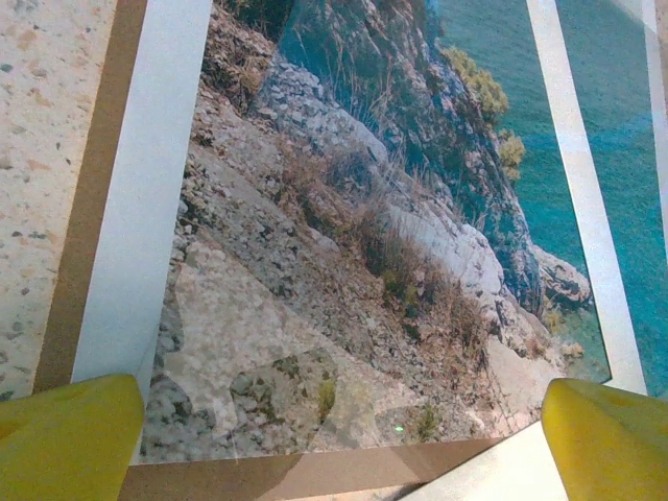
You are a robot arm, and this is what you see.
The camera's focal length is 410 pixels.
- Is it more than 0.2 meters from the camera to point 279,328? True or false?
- false
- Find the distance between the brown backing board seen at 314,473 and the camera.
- 11.5 centimeters
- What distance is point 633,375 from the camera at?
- 20.5 centimeters
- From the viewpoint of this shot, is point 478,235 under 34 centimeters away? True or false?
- true
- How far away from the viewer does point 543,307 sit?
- 17.6 centimeters
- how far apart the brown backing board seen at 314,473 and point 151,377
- 5.3 centimeters
